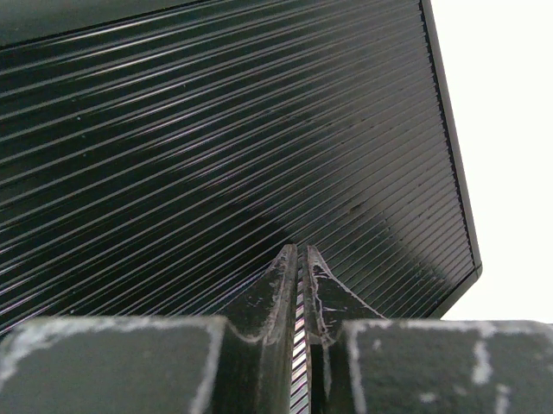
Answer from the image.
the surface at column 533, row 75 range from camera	34.8cm.
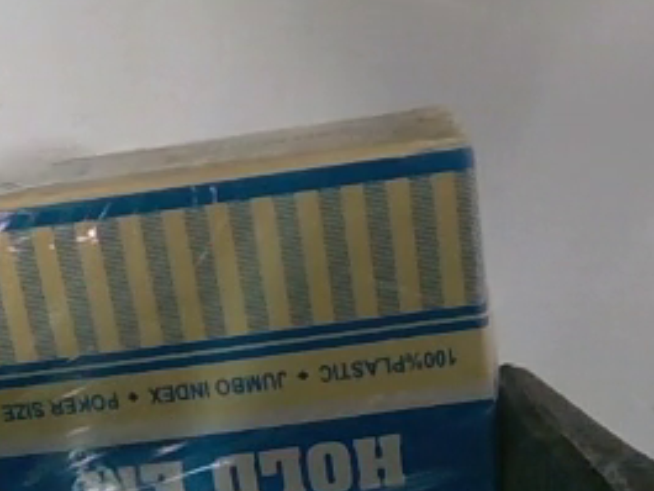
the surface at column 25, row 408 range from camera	12.6cm.
